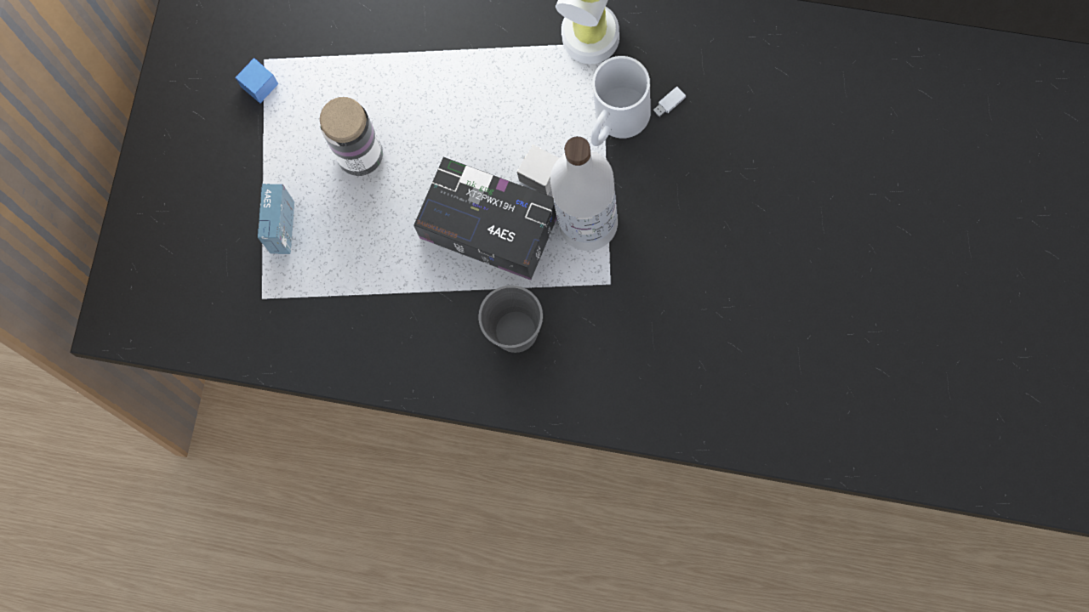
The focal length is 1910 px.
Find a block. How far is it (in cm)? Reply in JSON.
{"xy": [257, 80], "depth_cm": 250.6}
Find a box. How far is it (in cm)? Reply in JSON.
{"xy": [487, 218], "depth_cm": 241.4}
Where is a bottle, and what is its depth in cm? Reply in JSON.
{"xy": [584, 196], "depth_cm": 226.0}
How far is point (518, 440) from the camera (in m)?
3.267
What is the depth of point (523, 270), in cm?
241.7
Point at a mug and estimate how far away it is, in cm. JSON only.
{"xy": [620, 99], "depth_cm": 250.1}
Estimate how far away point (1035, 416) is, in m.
2.372
